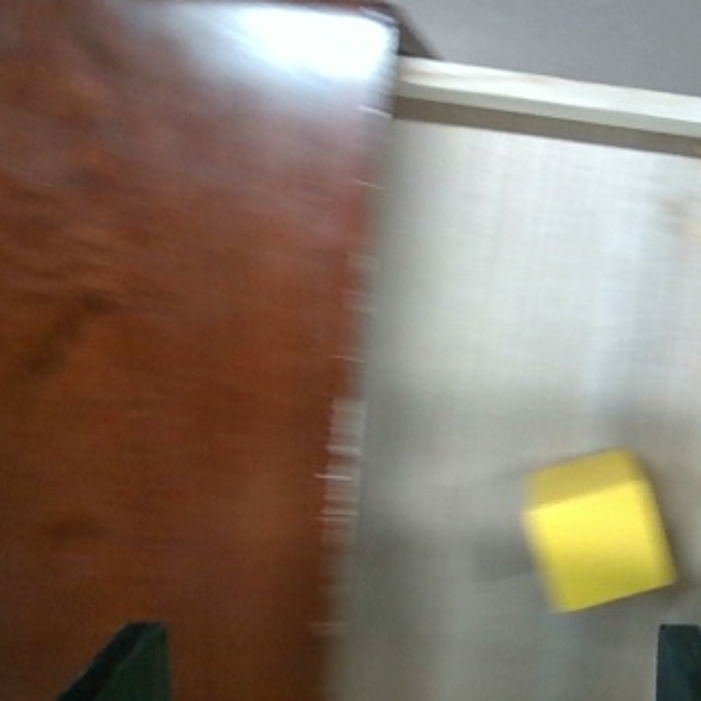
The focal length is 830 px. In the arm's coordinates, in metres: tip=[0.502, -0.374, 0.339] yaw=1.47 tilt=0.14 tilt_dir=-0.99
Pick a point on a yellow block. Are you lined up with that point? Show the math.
Yellow block: at (601, 528)
Spot straight below the gripper: (497, 374)
Offset right in the image ≈ 0.047 m
Offset up in the image ≈ -0.056 m
Image right, in the arm's axes = (cos(yaw), sin(yaw)) = (cos(1.47), sin(1.47)) = (0.101, 0.995)
Image up, in the arm's axes = (-sin(yaw), cos(yaw)) = (-0.995, 0.101)
Move = offset right × image right + offset up × image up = 0.047 × (0.101, 0.995) + (-0.056) × (-0.995, 0.101) = (0.060, 0.041) m
Goal = tip + move = (0.502, -0.374) + (0.060, 0.041) = (0.562, -0.333) m
Distance to move = √(0.060² + 0.041²) = 0.073 m
Lined up (within 0.02 m)? 0.073 ≥ 0.02, so no
